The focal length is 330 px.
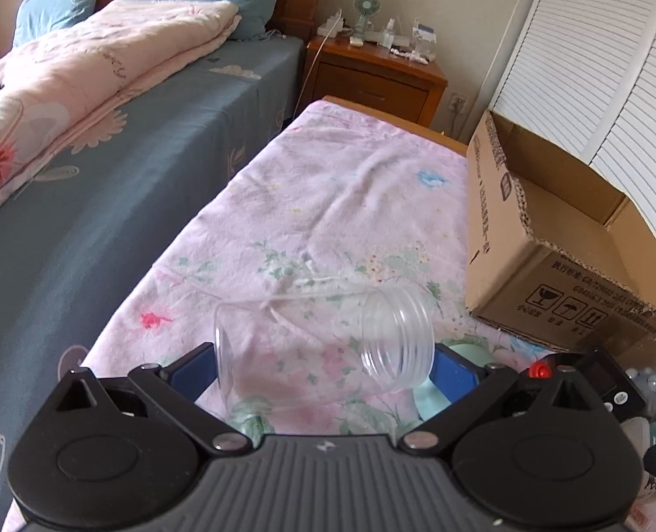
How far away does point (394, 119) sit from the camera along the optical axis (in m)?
0.382

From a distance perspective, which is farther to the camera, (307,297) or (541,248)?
(307,297)

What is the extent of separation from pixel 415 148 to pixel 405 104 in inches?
30.44

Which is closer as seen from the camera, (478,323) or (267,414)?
(267,414)

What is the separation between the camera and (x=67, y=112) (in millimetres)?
342

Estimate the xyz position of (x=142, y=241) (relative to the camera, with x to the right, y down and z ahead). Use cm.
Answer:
(-21.4, -2.8, 33.2)

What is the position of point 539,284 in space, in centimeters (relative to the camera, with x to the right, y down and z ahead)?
(12.3, 1.1, 16.1)

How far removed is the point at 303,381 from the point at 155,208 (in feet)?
1.013

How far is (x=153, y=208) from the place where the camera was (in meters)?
0.354

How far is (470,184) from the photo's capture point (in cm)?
28.3

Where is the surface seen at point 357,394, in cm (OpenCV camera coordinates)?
(1.5, 6.5, 15.7)

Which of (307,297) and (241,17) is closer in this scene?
(307,297)

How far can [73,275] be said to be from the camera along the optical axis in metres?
0.247

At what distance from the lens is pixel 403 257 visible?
0.227m

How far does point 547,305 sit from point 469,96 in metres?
1.432

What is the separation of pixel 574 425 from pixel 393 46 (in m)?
1.311

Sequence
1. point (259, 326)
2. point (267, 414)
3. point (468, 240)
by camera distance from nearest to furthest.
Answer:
point (267, 414) → point (259, 326) → point (468, 240)

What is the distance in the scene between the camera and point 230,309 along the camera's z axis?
174 mm

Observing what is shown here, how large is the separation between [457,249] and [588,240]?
205 millimetres

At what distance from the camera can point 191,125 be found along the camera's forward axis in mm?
453

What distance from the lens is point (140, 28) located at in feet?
1.633

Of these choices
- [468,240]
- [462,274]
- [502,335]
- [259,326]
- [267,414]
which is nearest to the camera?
[267,414]

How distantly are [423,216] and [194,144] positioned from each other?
1.170 feet
